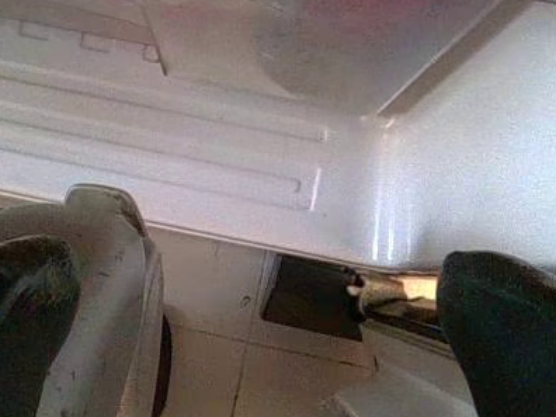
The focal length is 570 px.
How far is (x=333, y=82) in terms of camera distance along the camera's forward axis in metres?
0.403

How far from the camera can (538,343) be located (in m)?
0.078

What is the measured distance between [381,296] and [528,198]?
0.237 meters

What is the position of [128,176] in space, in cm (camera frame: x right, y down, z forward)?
(-11.1, -2.3, 41.0)

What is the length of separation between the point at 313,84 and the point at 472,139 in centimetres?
13.3

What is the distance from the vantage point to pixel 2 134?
405 mm

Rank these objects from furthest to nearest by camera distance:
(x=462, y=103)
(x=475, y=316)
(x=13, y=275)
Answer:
(x=462, y=103)
(x=475, y=316)
(x=13, y=275)

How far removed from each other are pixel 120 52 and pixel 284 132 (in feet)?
0.436

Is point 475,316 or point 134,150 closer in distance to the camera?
point 475,316

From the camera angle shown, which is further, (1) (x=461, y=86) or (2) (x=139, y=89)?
(2) (x=139, y=89)

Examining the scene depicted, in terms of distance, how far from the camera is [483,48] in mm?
293

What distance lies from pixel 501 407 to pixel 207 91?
0.349 meters

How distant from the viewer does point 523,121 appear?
256 mm

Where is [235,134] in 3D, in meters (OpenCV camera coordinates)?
(-0.032, -0.053, 0.410)

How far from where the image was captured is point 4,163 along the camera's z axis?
1.340 feet

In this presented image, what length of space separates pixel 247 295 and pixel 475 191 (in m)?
0.333

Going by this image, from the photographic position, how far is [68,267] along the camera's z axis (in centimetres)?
9.5

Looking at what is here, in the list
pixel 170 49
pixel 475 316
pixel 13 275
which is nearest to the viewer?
pixel 13 275

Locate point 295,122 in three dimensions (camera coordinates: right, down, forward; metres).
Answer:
(0.012, -0.061, 0.410)

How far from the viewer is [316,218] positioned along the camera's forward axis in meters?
0.418

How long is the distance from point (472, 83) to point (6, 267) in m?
0.280

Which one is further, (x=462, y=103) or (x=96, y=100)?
(x=96, y=100)

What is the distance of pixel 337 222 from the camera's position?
0.418 meters
